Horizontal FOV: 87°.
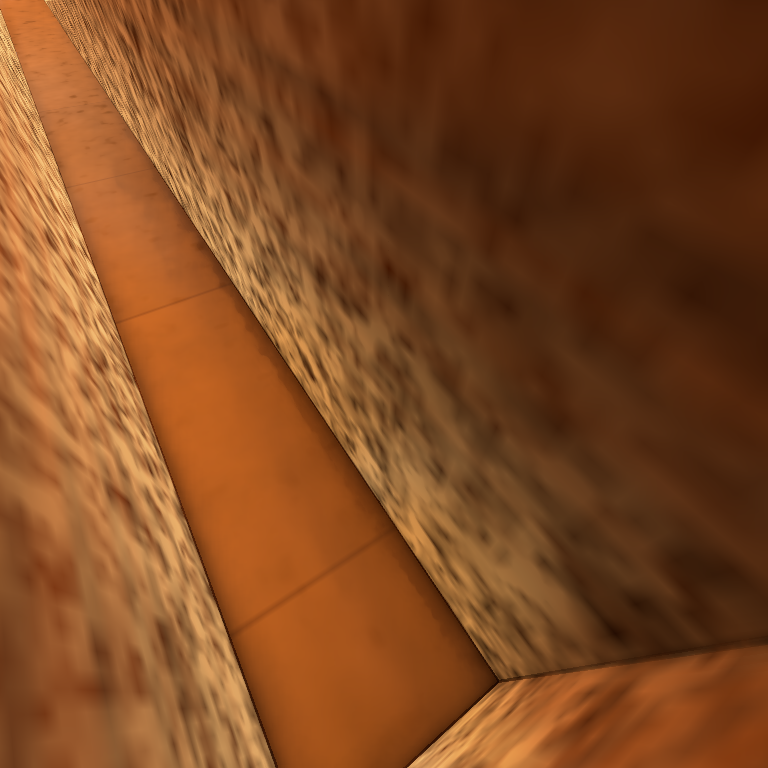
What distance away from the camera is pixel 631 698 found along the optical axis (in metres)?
0.18

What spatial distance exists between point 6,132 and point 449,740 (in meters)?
1.02

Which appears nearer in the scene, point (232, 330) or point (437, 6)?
point (437, 6)

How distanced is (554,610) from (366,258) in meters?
0.27

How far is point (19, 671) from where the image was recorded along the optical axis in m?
0.15

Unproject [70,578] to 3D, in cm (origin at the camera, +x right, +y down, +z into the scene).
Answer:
(-16.5, 10.2, 21.4)

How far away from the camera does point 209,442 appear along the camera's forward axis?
0.61 m

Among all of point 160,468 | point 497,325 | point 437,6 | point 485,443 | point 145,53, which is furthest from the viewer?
point 145,53

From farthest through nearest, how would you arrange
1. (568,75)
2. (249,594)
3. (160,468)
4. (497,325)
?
(160,468)
(249,594)
(497,325)
(568,75)

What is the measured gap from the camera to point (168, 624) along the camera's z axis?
311 millimetres

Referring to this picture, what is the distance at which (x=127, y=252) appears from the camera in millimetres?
899

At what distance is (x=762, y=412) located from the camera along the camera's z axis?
113 millimetres

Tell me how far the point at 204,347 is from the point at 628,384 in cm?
71.8

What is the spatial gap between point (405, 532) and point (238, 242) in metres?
0.49

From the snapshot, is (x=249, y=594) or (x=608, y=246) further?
(x=249, y=594)

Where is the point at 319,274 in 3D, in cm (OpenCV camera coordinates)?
(-5.9, -10.1, 37.3)

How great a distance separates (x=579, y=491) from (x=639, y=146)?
0.474 feet

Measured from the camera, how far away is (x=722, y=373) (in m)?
0.12

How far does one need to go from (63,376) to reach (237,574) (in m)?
0.30

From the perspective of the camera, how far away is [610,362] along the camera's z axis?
14.8 cm

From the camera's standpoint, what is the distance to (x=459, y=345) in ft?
0.75

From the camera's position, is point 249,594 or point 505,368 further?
point 249,594

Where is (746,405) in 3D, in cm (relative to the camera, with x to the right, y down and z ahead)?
(10.3, 0.6, 11.6)
